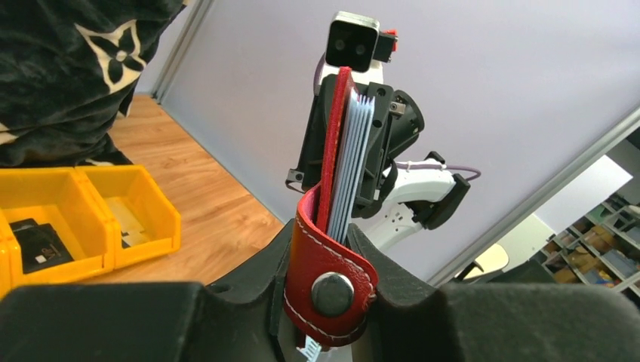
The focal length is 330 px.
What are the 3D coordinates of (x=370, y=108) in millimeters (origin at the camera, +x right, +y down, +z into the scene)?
(16, -27, 117)

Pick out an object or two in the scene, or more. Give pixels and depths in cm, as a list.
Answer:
- credit cards [353,161]: 11.6 cm

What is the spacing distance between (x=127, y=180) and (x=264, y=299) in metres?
0.667

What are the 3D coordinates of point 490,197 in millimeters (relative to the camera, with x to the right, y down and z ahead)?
(414, 34, 816)

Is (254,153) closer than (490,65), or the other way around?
(490,65)

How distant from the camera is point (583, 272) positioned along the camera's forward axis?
4.432 metres

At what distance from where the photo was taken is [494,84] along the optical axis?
2.478 feet

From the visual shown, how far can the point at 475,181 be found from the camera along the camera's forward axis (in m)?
0.817

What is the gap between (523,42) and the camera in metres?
0.718

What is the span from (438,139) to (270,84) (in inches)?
19.35

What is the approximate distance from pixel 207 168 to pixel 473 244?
2.441ft

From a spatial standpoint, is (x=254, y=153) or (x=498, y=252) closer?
(x=254, y=153)

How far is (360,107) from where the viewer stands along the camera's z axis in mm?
115

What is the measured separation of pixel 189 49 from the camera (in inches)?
39.10

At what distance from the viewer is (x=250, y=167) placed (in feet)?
3.365

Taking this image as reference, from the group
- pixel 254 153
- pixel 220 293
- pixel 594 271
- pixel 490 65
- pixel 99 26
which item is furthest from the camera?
pixel 594 271

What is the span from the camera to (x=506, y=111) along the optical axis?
761 mm

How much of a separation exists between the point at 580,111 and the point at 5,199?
1084 millimetres
